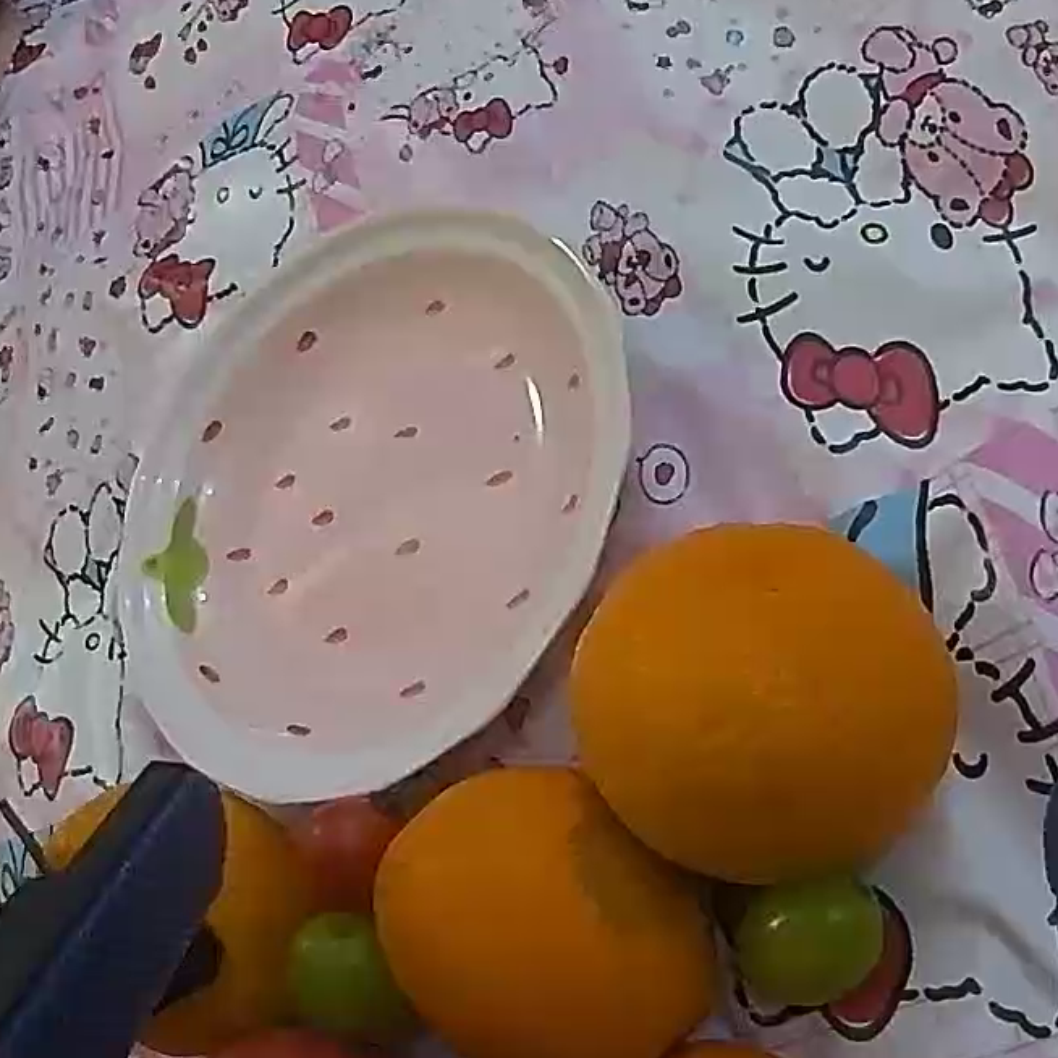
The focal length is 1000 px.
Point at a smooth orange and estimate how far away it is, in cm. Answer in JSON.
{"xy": [759, 685], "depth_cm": 17.9}
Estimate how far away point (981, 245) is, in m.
0.257
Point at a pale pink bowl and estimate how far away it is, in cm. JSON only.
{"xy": [392, 466], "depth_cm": 32.3}
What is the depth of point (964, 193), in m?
0.263
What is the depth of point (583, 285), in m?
0.285
